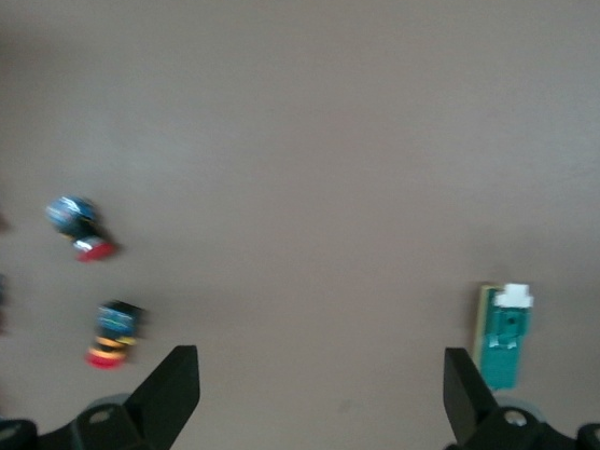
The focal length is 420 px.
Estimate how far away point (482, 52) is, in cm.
50.8
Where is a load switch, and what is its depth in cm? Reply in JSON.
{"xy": [504, 331], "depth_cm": 48.1}
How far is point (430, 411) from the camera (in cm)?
53.3
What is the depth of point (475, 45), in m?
0.508
